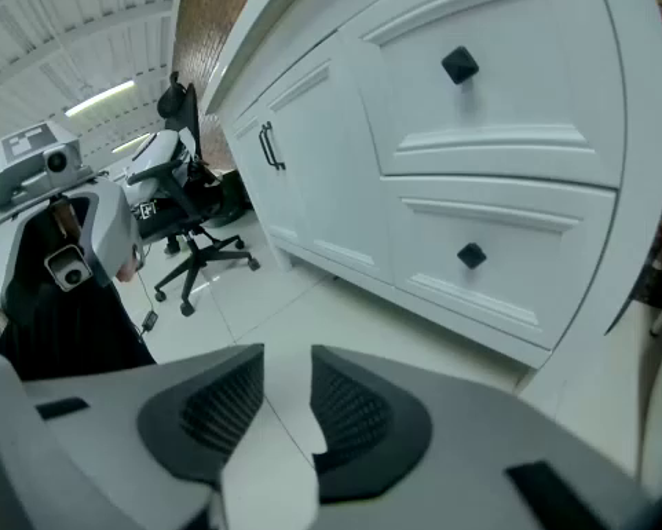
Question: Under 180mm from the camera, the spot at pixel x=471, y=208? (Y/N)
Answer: N.

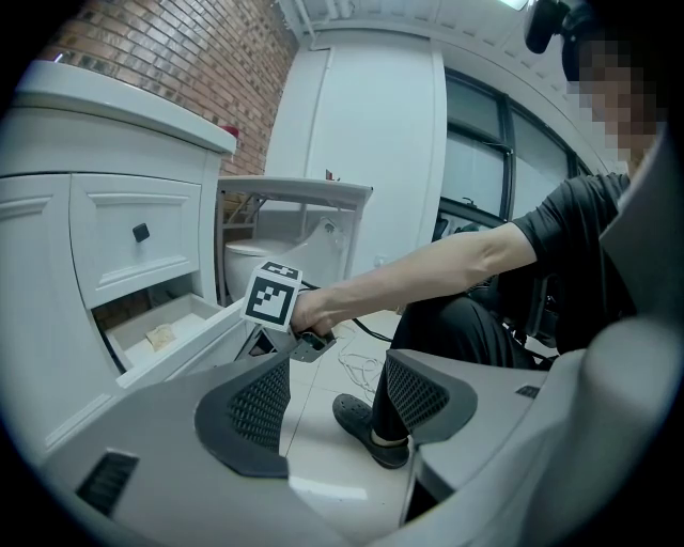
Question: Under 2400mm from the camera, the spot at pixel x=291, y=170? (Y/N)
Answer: Y.

